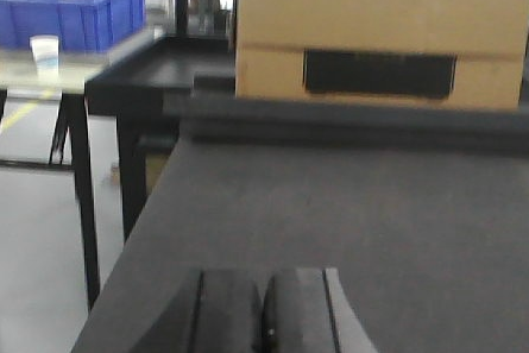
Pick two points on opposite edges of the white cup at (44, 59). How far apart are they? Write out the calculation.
True span ≈ 9.3 cm
Opposite edges: (44, 36), (44, 74)
Span in pixels = 74 - 36 = 38 px
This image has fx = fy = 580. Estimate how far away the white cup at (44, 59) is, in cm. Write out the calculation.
Distance = focal length * true span / span in pixels = 580 * 9.3 / 38 = 141.9 cm
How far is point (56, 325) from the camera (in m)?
1.63
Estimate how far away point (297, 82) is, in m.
0.96
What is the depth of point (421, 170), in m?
0.89
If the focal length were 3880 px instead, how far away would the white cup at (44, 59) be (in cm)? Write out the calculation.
Distance = focal length * true span / span in pixels = 3880 * 9.3 / 38 = 949.6 cm
